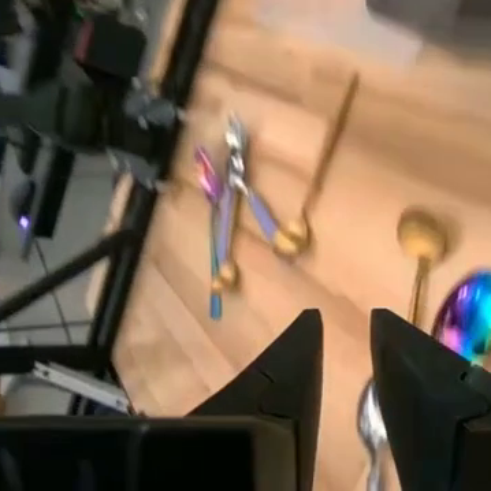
If the matte lavender handle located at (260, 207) switched sides relative to the gripper, would it end up on the camera's left? -> No
If a wipe transition reveals the image starting from the right edge, is the gripper revealed after or before the matte lavender handle? -> Before
